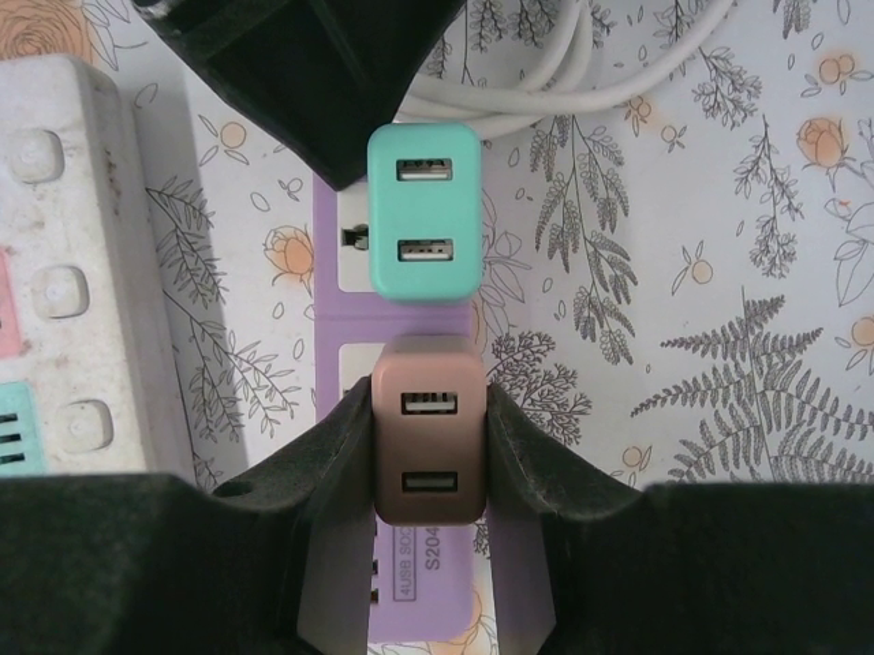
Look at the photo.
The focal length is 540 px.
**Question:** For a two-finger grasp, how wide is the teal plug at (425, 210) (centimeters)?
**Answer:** 2.5 centimeters

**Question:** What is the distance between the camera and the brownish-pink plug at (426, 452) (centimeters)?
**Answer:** 9.3 centimeters

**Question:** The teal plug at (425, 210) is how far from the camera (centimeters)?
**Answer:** 12.0 centimeters

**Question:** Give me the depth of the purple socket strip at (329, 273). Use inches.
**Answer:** 6.5 inches

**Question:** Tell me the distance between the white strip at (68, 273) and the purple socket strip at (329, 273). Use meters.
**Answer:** 0.079 meters

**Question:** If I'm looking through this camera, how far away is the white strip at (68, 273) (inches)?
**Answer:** 6.3 inches

